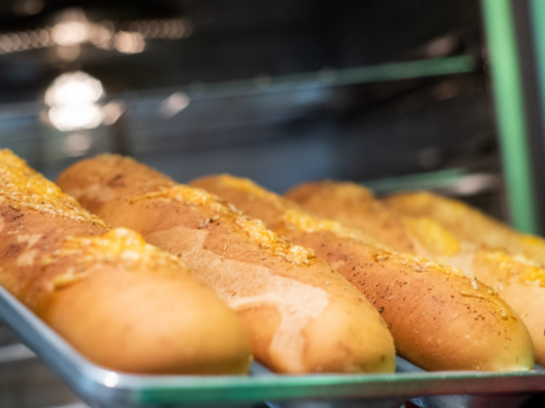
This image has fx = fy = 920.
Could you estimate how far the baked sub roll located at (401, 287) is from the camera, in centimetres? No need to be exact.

Roughly 49 centimetres from the viewpoint.

